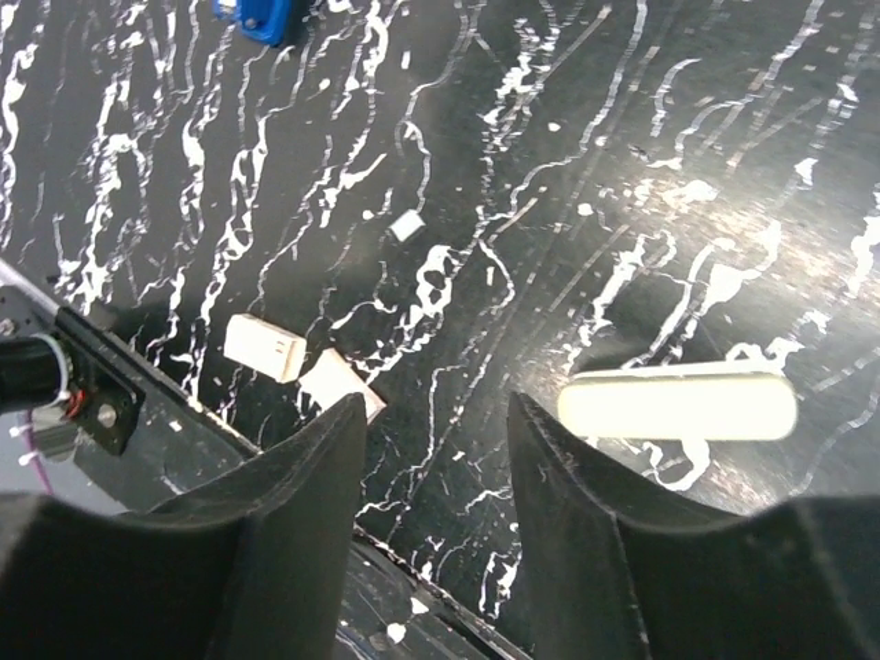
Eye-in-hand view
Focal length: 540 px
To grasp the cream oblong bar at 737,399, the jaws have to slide right.
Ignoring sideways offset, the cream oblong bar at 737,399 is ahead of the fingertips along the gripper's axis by 1.9 inches.
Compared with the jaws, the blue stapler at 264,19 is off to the left.
